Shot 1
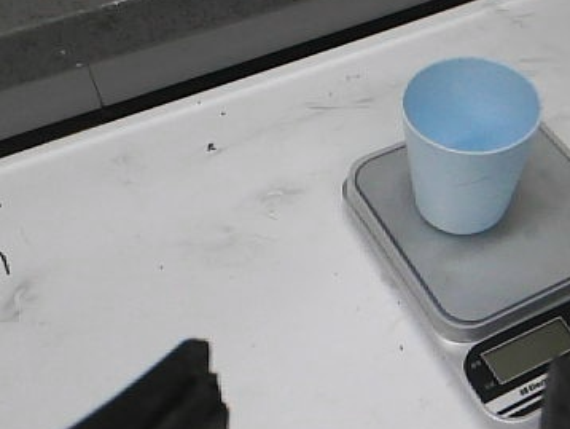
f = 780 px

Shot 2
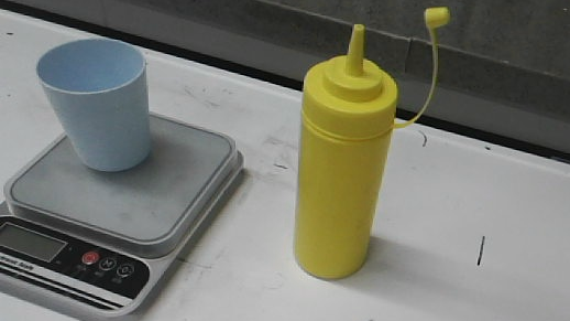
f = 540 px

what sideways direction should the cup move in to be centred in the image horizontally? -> right
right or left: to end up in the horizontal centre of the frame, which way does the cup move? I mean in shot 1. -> left
